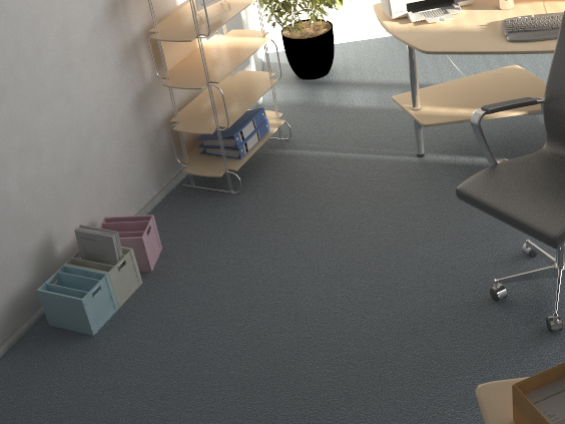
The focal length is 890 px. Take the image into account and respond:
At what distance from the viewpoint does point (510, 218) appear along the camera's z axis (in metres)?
3.17

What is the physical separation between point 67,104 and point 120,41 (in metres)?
0.47

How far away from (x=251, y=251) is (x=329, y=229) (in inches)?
15.0

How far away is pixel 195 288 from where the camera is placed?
399 centimetres

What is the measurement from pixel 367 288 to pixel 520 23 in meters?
1.41

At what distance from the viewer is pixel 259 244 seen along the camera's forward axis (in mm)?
4203

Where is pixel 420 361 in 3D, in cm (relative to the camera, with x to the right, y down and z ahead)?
(52, 56, 339)

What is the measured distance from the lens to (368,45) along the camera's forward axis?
598cm

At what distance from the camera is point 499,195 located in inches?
128

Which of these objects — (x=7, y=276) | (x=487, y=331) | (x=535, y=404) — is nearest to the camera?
(x=535, y=404)

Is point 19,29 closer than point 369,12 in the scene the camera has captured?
Yes

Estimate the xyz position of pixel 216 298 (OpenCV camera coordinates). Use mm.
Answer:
(-285, 372, 3908)

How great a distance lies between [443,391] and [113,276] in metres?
1.51

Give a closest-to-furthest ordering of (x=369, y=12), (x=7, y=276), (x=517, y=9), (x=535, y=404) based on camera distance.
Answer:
(x=535, y=404) → (x=7, y=276) → (x=517, y=9) → (x=369, y=12)

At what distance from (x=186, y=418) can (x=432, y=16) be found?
2250 millimetres

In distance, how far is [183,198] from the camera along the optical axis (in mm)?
4651

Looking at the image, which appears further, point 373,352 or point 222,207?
point 222,207

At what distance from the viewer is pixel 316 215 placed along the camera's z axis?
171 inches

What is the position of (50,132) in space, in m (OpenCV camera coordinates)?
(-1.02, -0.35, 3.90)

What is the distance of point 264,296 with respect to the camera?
12.7 feet

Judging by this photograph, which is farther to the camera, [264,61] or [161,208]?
[264,61]

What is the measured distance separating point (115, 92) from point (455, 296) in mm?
1864

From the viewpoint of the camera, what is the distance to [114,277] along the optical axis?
3898mm
